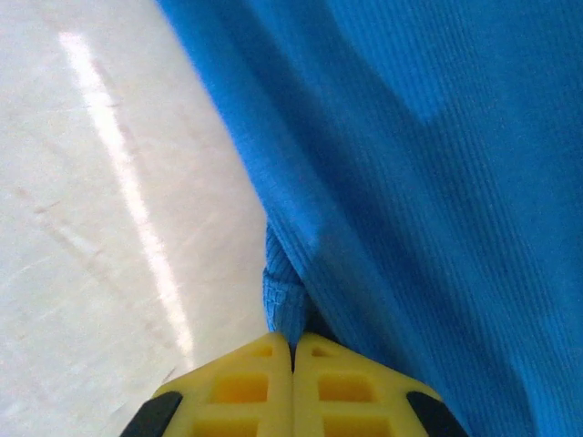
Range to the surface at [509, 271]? Approx. 3.7 inches
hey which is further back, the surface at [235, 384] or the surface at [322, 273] The surface at [322, 273]
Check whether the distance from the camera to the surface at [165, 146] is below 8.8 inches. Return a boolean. True
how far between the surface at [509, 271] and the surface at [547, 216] Approx. 0.7 inches
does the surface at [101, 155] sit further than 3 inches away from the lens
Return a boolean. True
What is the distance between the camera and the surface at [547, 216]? Approx. 3.8 inches
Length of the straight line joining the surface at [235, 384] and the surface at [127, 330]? Approx. 1.9 inches
